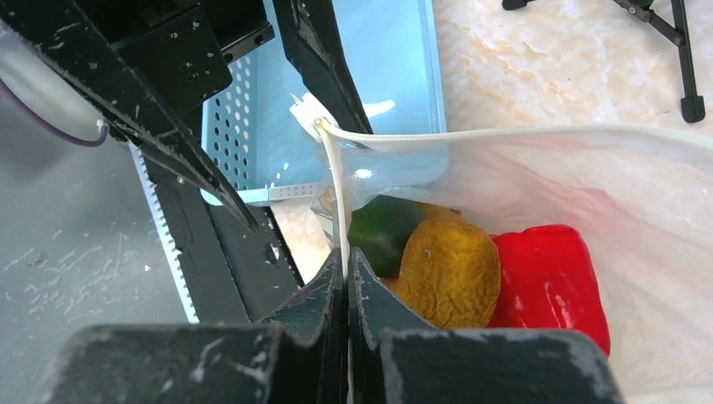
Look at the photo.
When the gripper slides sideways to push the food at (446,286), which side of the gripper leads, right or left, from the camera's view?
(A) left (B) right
B

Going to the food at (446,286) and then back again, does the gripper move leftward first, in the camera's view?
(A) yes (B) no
B

